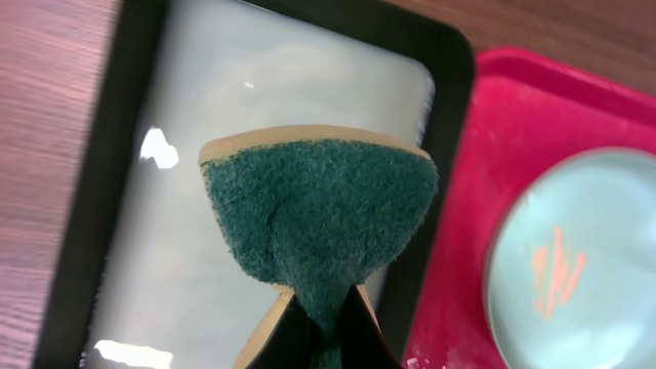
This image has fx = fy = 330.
(1) Depth order question: does pixel (563,243) come after the green sponge at (319,205) going away from the camera? (yes/no)
Solution: Yes
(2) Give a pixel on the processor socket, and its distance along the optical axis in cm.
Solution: The camera can't see the processor socket from here.
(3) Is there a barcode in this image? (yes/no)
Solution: No
(4) What's the camera depth reading for the smeared plate?
Solution: 24.9 centimetres
(5) Pixel (393,264) is how far from the black-rimmed tray at (175,113)?
Solution: 16.8 centimetres
(6) is pixel (491,188) closer than 45 centimetres to the camera
(yes/no)
Solution: Yes
(7) Range to pixel (556,222)?
Solution: 24.5 centimetres
(8) Taking depth into account, what's the distance between the red tray at (482,144) and pixel (453,281)?
Solution: 9.9 centimetres
